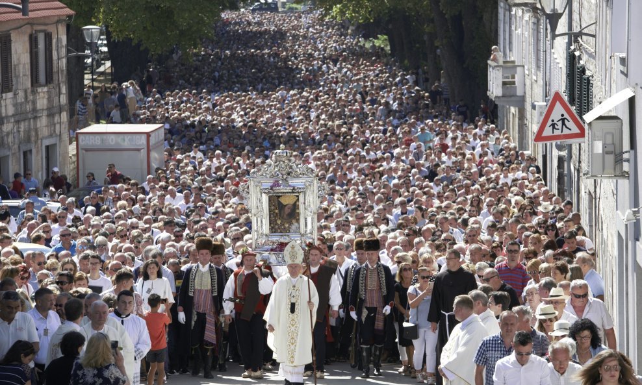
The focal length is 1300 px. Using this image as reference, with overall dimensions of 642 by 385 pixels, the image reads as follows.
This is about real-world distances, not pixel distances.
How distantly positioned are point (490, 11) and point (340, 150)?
47.7 ft

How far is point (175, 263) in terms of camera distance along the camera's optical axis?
49.8 feet

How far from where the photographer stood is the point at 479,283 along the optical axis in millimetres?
13875

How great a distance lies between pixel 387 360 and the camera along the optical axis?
1579 cm

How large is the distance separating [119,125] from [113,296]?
69.1ft

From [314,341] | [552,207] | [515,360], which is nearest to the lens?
[515,360]

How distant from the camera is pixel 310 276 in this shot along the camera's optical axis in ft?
49.5

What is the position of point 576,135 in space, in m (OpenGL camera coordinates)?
(3.15, 0.71, -16.12)

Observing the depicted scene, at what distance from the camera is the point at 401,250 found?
635 inches

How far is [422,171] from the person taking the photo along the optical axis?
2834 cm

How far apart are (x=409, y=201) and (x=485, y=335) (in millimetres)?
12128

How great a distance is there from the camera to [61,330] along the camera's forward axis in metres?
11.1

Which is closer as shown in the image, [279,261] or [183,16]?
[279,261]

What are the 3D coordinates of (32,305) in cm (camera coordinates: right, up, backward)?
(-279, -109, -1259)

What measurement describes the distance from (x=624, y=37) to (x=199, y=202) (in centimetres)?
1129

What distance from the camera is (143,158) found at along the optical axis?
31547 mm

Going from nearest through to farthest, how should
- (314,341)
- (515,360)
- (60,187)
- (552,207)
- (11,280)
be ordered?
(515,360) < (11,280) < (314,341) < (552,207) < (60,187)

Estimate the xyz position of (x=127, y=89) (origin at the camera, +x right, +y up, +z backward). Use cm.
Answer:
(-672, 357, -4531)

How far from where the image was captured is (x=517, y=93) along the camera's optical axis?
3522 cm

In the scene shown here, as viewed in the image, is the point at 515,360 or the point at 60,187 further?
the point at 60,187

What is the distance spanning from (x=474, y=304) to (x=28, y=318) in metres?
3.88

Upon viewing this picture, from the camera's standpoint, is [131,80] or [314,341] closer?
[314,341]

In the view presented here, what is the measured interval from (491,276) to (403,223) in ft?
19.6
